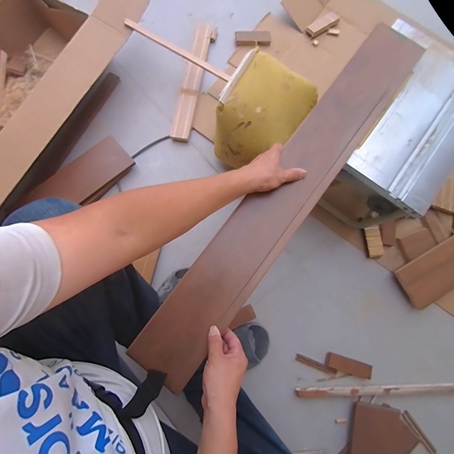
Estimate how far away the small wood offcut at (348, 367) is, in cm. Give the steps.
Edges: (325, 359), (371, 374)
True size ≈ 14.3 cm
Size in pixels = √((371 − 325)² + (374 − 359)²) = 48 px
Focal length ≈ 260 px
Distance = focal length × true size ÷ size in pixels = 260 × 14.3 ÷ 48 = 77.5 cm
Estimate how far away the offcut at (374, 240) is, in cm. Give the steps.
Edges: (370, 226), (377, 257)
True size ≈ 10.0 cm
Size in pixels = √((377 − 370)² + (257 − 226)²) = 32 px
Distance = focal length × true size ÷ size in pixels = 260 × 10.0 ÷ 32 = 81.2 cm
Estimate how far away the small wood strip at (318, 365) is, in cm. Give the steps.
Edges: (295, 356), (337, 373)
True size ≈ 13.1 cm
Size in pixels = √((337 − 295)² + (373 − 356)²) = 45 px
Distance = focal length × true size ÷ size in pixels = 260 × 13.1 ÷ 45 = 75.7 cm
